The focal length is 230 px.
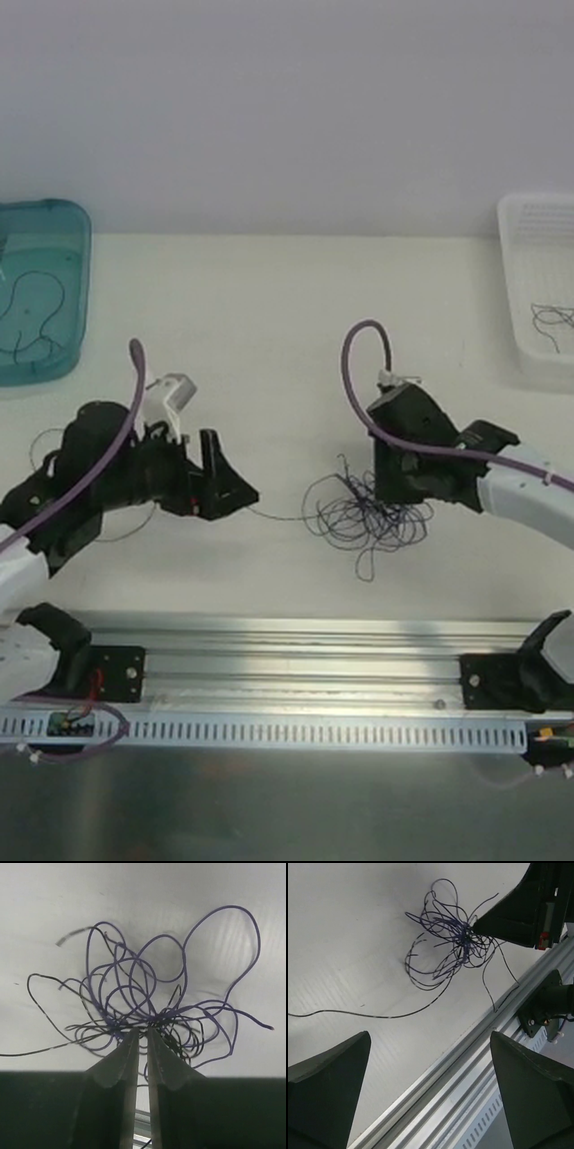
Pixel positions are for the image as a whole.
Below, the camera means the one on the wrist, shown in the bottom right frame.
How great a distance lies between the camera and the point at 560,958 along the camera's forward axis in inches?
23.77

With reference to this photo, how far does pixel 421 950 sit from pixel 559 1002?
320mm

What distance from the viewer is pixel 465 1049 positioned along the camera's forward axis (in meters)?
0.382

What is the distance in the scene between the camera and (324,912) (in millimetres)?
261

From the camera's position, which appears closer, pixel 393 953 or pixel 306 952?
pixel 306 952

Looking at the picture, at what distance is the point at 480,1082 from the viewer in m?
0.398

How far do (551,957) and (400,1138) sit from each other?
1.745 feet

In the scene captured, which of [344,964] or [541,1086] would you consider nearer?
[541,1086]

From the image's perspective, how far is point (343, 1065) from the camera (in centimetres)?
10.5

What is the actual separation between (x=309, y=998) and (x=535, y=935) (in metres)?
0.248

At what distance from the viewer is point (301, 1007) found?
9.49 inches

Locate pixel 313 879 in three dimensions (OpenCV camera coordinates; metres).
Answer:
(-0.131, -0.141, 0.258)

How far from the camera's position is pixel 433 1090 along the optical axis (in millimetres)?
339

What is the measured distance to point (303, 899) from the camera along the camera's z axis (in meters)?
0.250

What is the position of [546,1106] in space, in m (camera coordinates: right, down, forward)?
(0.039, 0.034, 0.077)

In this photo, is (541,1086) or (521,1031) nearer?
(541,1086)

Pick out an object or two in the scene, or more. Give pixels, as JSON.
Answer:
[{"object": "cables", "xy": [448, 946]}]

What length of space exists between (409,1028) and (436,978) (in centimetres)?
8.8
